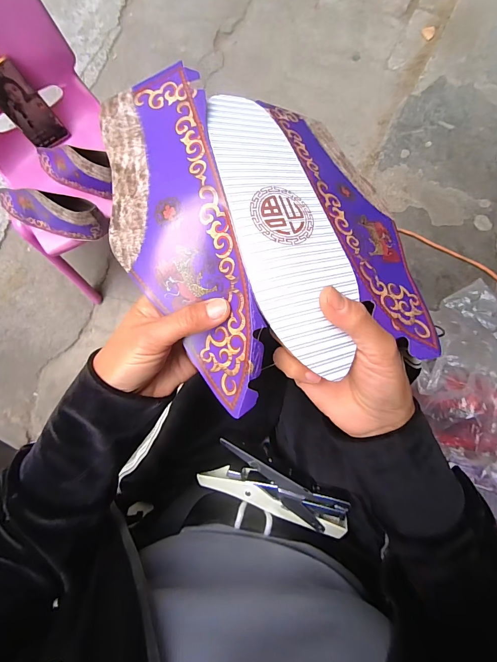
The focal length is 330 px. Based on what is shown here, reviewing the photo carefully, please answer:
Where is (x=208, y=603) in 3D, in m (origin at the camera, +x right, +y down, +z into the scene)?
(-0.027, 0.182, 0.249)

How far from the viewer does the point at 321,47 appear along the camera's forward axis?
816mm

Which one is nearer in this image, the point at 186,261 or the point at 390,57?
the point at 186,261

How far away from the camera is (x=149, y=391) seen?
0.849 feet

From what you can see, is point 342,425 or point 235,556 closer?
point 342,425

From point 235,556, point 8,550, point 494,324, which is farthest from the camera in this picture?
point 494,324

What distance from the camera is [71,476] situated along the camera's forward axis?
26.3 cm

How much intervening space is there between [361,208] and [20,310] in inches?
35.78

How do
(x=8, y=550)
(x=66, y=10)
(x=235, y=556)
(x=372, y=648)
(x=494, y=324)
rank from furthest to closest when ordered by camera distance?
(x=66, y=10), (x=494, y=324), (x=235, y=556), (x=8, y=550), (x=372, y=648)

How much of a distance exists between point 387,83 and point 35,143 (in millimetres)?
870

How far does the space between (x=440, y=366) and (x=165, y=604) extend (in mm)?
595

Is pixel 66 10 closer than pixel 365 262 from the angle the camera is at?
No

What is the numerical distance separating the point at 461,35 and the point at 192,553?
1241 mm

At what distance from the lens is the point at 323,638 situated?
231 mm

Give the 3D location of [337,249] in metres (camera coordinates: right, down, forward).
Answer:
(0.067, -0.063, 0.245)

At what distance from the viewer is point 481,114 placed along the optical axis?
797 millimetres

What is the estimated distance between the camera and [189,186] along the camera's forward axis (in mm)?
231

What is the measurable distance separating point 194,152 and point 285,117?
11.7cm

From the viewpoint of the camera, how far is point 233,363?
23.3 cm

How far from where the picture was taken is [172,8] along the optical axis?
816mm

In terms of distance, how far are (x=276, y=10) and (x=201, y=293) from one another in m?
1.03

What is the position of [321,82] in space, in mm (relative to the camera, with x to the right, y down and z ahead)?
(193, -668, 820)

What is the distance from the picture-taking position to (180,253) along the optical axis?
0.24m
